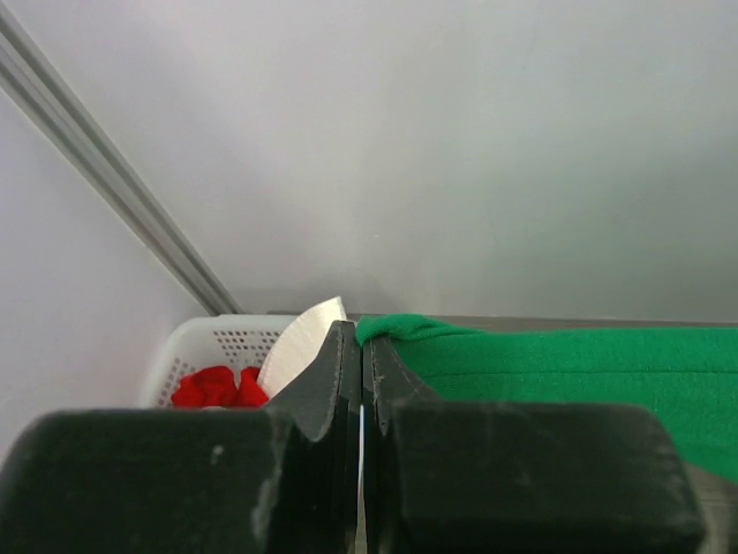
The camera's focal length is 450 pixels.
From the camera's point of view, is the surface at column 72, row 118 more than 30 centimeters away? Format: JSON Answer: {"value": true}
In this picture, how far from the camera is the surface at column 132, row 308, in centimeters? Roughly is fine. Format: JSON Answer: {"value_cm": 50}
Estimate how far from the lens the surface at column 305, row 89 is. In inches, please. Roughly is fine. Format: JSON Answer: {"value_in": 14}
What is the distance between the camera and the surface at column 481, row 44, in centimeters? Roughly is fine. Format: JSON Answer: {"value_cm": 31}
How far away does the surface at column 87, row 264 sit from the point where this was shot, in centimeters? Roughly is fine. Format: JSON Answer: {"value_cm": 44}
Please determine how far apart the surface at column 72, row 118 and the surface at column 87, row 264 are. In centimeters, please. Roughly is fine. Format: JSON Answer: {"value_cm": 14}
